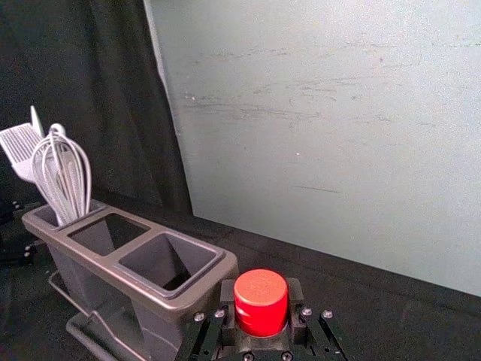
**Question:** Looking at this photo, what's the depth of the red cap?
(A) 231 mm
(B) 137 mm
(C) 81 mm
(D) 390 mm
**Answer:** B

**Question:** What would you say the width of the red cap is?
**Answer:** 25 mm

